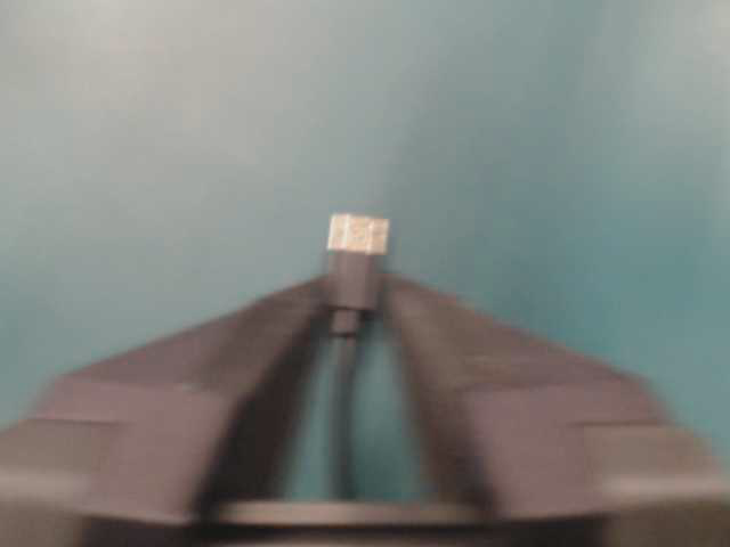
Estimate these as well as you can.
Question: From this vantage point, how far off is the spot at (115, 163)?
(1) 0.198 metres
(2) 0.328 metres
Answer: (1)

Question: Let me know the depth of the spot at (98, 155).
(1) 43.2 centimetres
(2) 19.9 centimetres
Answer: (2)

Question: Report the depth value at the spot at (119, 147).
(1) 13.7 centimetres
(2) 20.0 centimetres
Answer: (2)

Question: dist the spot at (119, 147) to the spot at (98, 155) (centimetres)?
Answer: 0.6 centimetres

